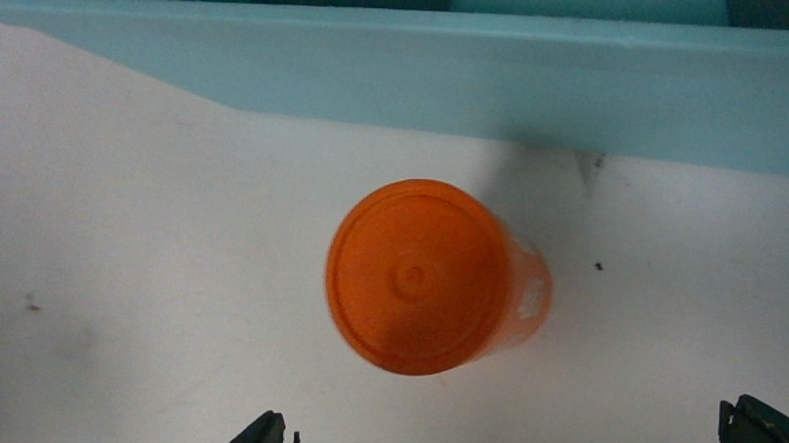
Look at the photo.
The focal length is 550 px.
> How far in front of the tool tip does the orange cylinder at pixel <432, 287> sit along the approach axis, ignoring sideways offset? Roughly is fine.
4 cm.
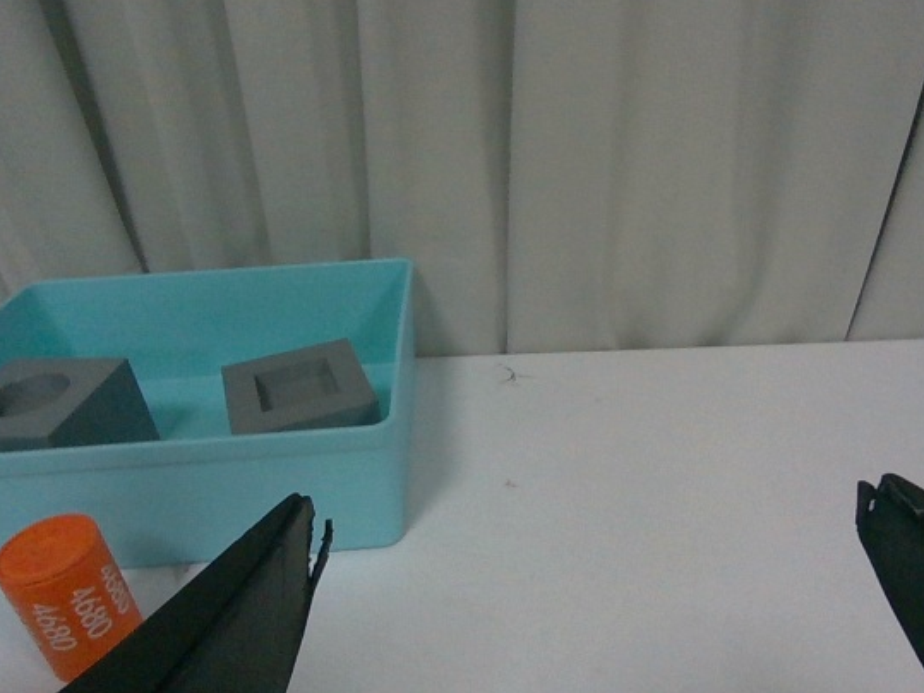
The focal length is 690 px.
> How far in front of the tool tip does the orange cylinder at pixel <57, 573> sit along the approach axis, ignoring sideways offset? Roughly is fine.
15 cm.
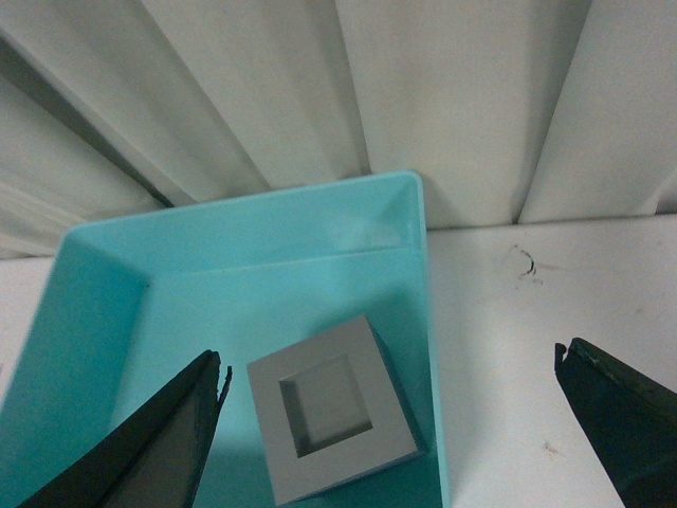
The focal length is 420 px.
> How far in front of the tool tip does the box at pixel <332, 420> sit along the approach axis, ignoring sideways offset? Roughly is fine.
10 cm.
